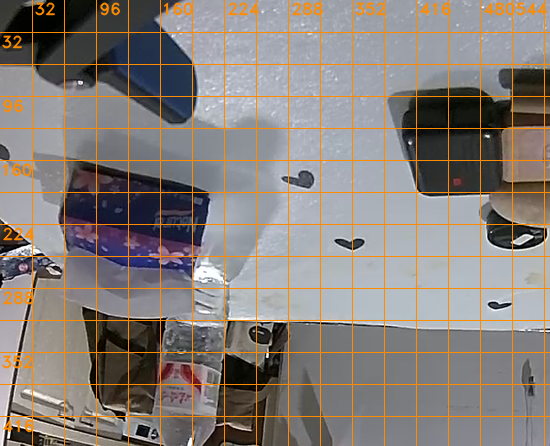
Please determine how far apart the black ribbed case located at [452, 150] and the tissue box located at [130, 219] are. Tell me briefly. About 24.4 centimetres apart.
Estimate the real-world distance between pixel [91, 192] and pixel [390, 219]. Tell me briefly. About 24.1 centimetres apart.
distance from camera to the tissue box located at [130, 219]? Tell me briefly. Somewhere near 43.1 centimetres.
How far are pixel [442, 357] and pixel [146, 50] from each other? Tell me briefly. I get 123.8 centimetres.
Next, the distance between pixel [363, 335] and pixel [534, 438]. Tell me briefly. That's roughly 46.3 centimetres.
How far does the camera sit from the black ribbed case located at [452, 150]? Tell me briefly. Looks like 32.4 centimetres.
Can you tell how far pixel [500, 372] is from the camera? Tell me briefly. 118.5 centimetres or so.
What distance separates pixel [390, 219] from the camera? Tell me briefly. That's 46.2 centimetres.
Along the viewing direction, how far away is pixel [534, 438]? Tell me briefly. Roughly 110.6 centimetres from the viewpoint.
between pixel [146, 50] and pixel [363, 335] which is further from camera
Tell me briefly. That's pixel [363, 335].
